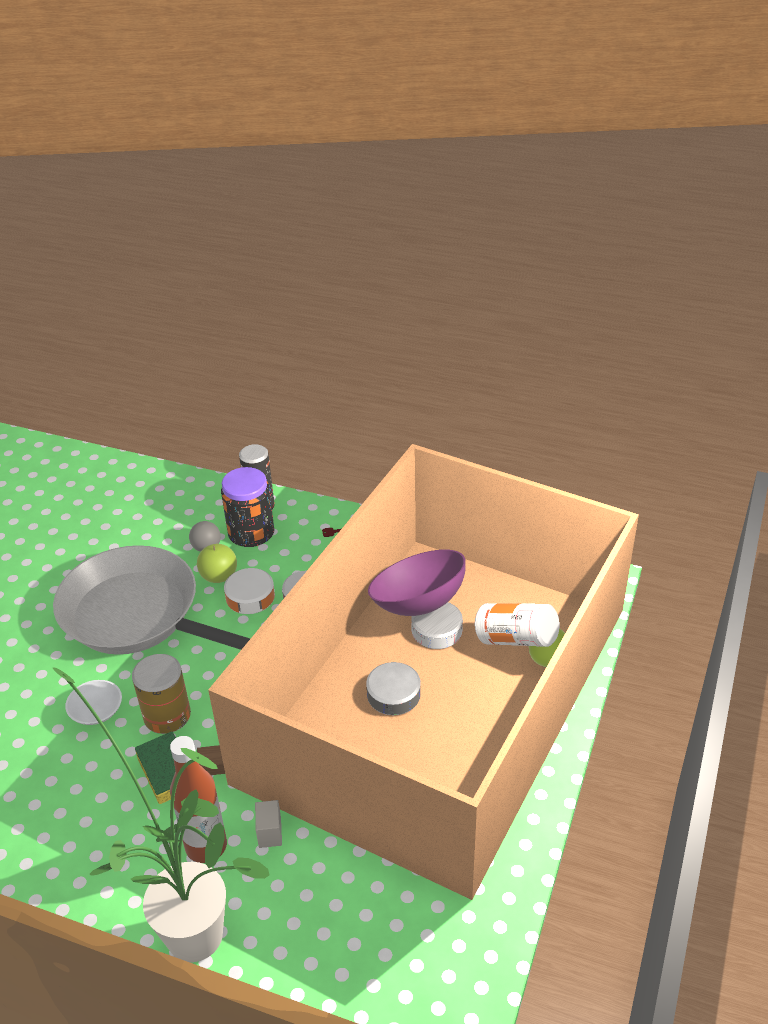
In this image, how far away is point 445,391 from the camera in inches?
135.29

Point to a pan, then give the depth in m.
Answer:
(131, 601), 1.945 m

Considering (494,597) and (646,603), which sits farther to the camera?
(646,603)

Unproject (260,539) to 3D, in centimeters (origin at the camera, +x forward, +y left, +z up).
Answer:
(203.3, 22.4, -5.0)

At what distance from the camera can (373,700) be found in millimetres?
1740

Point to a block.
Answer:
(268, 823)

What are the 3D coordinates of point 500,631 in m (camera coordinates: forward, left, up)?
(1.757, -0.183, -0.187)

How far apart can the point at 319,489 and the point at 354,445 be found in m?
0.215

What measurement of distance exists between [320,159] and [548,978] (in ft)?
11.713

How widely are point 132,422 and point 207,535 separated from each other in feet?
4.799

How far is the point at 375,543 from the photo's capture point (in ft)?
6.129

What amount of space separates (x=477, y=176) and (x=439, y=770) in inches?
132.73

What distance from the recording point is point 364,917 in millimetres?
1500

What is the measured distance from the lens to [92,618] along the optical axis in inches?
75.50

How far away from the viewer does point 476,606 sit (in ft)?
6.284

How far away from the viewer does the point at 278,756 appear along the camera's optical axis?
1534 mm

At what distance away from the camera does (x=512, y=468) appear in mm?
3152

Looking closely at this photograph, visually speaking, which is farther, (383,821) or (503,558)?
(503,558)

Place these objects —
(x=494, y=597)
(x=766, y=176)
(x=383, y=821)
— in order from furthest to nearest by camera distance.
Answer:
(x=766, y=176)
(x=494, y=597)
(x=383, y=821)
